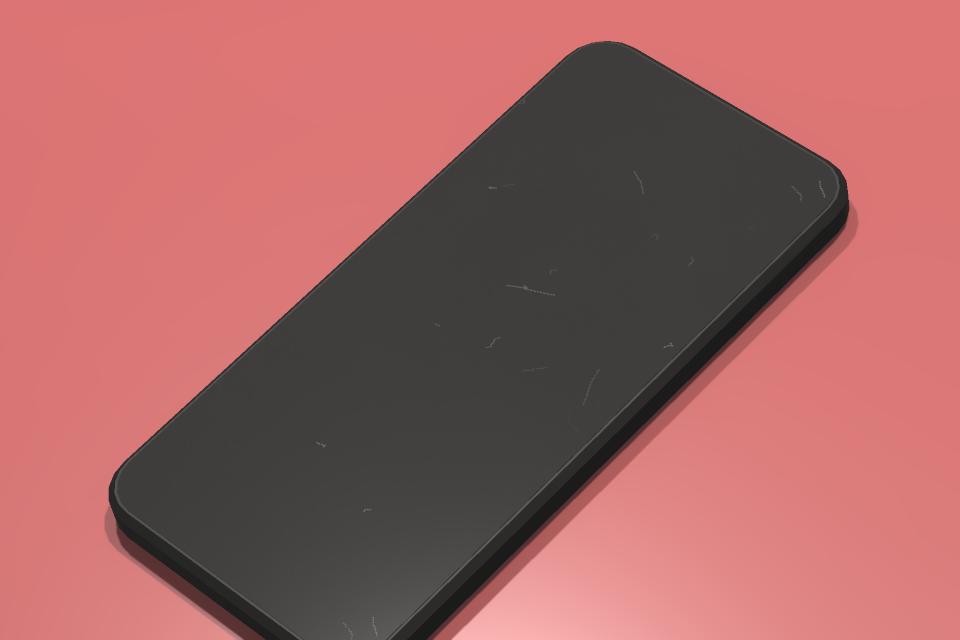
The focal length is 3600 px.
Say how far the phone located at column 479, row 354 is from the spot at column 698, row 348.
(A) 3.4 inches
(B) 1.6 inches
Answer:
(B) 1.6 inches
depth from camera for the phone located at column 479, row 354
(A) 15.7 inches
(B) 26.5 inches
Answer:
(B) 26.5 inches
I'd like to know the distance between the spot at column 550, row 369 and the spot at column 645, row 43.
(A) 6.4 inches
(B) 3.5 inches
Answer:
(B) 3.5 inches
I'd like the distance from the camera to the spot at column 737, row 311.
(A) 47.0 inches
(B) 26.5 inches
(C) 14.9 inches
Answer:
(B) 26.5 inches
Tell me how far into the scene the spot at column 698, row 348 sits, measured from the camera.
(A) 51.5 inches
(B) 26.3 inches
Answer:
(B) 26.3 inches
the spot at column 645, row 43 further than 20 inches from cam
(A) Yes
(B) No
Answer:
(A) Yes
